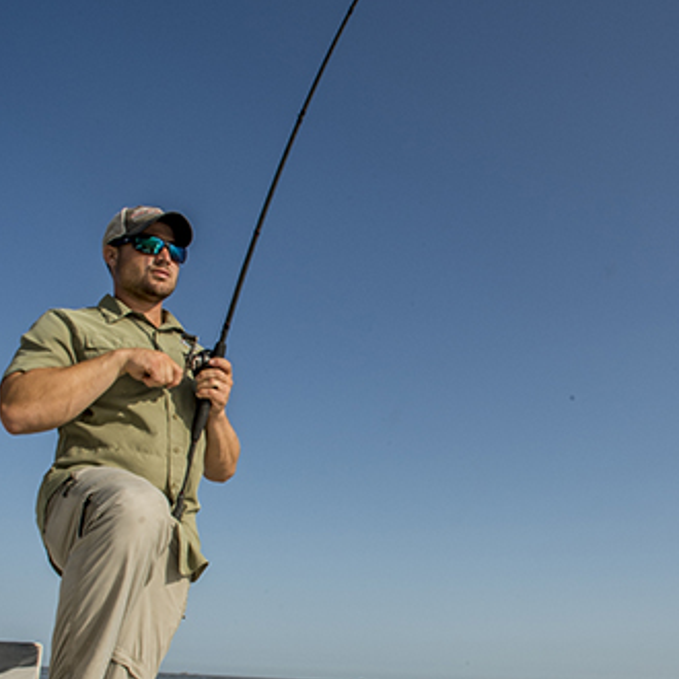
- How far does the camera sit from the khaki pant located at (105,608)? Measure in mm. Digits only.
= 2375
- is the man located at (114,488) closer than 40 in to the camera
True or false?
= false
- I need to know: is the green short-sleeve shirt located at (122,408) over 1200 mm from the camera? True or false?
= true
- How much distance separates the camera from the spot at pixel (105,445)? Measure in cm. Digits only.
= 259.0
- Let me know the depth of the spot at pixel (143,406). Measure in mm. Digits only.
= 2633
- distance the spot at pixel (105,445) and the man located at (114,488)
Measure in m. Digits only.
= 0.209
